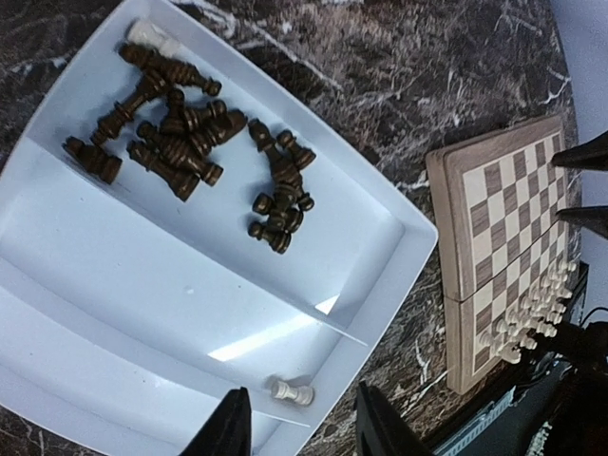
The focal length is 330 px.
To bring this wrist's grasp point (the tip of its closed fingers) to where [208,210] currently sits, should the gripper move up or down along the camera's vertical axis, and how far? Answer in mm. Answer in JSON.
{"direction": "up", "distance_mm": 66}

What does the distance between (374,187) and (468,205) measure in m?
0.106

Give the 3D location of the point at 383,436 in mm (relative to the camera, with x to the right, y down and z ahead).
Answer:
(20, 48, 63)

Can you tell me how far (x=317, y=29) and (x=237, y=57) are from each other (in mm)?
85

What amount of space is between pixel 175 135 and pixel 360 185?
13.7 centimetres

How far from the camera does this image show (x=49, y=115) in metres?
0.143

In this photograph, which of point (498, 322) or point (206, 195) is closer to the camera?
point (206, 195)

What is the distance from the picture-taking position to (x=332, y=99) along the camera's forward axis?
0.739ft

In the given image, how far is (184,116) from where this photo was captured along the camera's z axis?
174mm

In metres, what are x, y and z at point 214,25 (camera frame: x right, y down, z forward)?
(-0.054, -0.136, 0.183)

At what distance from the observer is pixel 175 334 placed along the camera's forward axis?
0.204 m

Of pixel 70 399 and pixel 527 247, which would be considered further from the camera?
pixel 527 247

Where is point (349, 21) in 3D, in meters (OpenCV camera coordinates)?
(0.042, -0.164, 0.220)

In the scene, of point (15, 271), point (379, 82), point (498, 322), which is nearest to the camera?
point (15, 271)

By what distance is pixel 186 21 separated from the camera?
5.81 inches

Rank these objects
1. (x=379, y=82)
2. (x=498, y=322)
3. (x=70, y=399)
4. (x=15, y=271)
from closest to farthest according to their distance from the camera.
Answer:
(x=15, y=271), (x=70, y=399), (x=379, y=82), (x=498, y=322)

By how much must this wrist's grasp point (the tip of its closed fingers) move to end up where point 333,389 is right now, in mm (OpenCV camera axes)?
(27, 71, 140)

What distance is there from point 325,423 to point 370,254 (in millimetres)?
171

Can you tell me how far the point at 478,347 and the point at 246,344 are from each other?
26.4cm

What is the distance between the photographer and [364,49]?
0.751 ft

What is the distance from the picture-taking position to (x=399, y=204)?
23.0 centimetres

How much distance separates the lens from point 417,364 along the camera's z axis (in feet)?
1.021

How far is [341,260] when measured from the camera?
0.806ft

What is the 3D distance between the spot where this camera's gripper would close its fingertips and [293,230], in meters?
0.132

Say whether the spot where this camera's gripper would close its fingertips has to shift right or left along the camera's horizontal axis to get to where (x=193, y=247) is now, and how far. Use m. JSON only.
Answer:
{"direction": "left", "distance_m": 0.065}

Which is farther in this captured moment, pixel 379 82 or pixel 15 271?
pixel 379 82

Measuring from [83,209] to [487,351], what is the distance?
0.426 m
